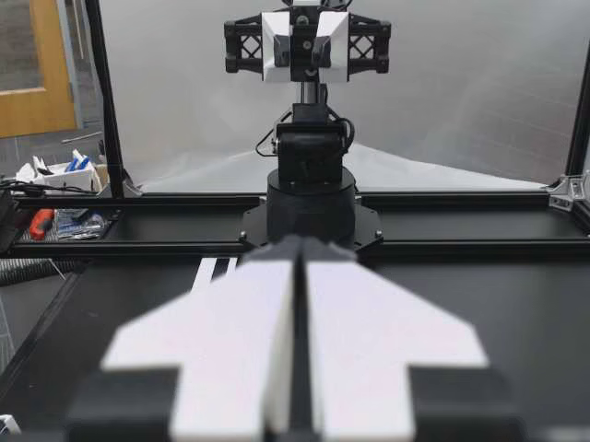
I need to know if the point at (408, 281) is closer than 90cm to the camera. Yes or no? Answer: Yes.
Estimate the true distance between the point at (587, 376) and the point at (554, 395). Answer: Roughly 4.8cm.
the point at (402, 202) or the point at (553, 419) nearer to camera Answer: The point at (553, 419).
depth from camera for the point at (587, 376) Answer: Roughly 54.5cm.
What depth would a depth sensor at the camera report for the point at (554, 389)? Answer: Roughly 53.0cm.
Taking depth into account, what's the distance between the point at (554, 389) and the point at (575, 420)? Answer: Roughly 3.8cm.
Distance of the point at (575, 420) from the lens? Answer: Roughly 49.6cm.
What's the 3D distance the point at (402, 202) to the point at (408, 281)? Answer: Roughly 21.5cm.
